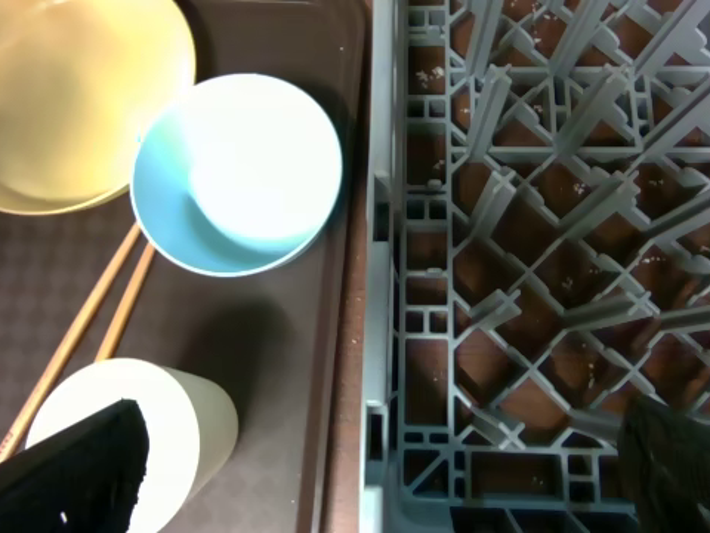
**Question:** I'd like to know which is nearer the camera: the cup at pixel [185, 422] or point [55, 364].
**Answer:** The cup at pixel [185, 422].

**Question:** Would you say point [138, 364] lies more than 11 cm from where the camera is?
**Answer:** Yes.

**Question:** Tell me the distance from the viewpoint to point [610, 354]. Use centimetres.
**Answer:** 26.1 cm.

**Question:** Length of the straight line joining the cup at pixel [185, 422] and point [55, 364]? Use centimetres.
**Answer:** 14.4 cm.

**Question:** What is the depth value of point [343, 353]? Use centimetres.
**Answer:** 28.5 cm.

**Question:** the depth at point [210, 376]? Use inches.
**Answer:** 11.4 in.

